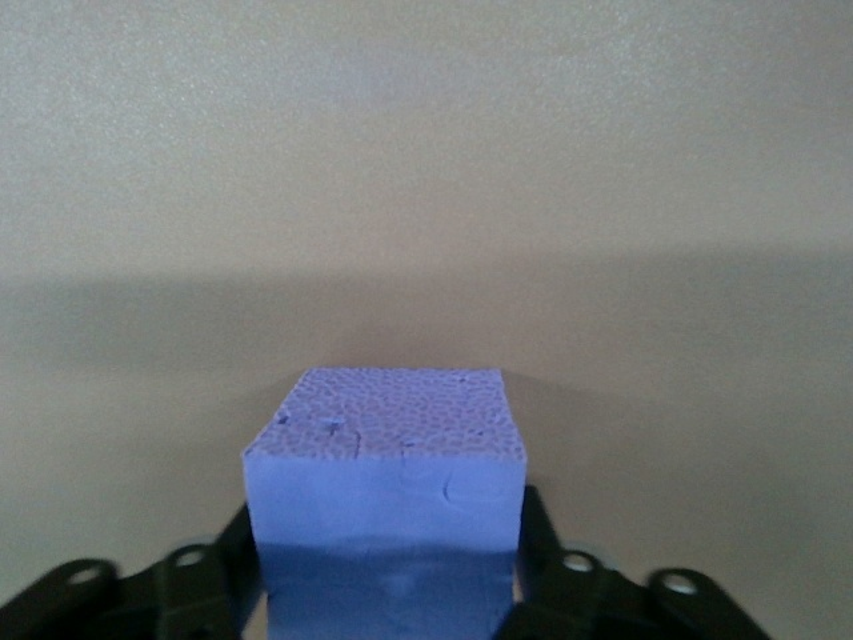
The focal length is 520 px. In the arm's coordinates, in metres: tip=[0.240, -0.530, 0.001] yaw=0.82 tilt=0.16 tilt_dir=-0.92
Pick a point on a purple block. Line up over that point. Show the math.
Purple block: pixel (387, 472)
Spot straight below the gripper: (398, 521)
Offset right in the picture ≈ 0.004 m
Offset up in the picture ≈ 0.044 m
Picture right, in the arm's axes = (cos(yaw), sin(yaw)) = (cos(0.82), sin(0.82)) = (0.682, 0.731)
Picture up, in the arm's axes = (-sin(yaw), cos(yaw)) = (-0.731, 0.682)
Move = offset right · picture right + offset up · picture up = 0.004 · (0.682, 0.731) + 0.044 · (-0.731, 0.682) = (-0.029, 0.033) m
Goal = tip + move = (0.240, -0.530) + (-0.029, 0.033) = (0.211, -0.497) m
Distance to move = √((-0.029)² + 0.033²) = 0.044 m
Lined up before moving (within 0.02 m)? 0.044 ≥ 0.02, so no
